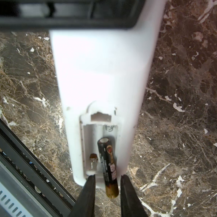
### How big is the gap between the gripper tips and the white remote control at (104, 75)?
The Euclidean distance from the gripper fingertips to the white remote control at (104, 75) is 7.6 cm.

